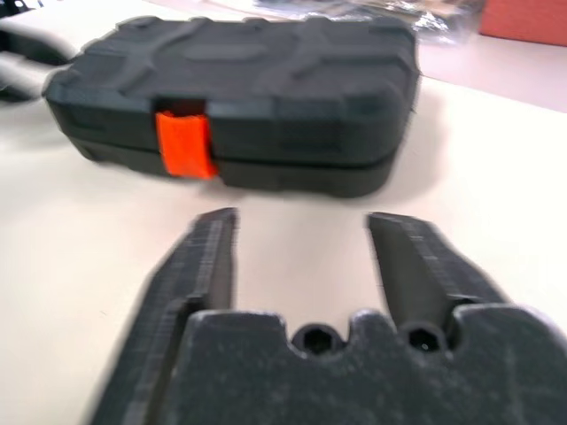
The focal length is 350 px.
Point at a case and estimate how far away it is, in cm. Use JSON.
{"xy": [239, 97], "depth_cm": 17.6}
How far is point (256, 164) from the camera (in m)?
0.194
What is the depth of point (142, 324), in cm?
6.3
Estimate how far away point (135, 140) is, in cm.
21.0
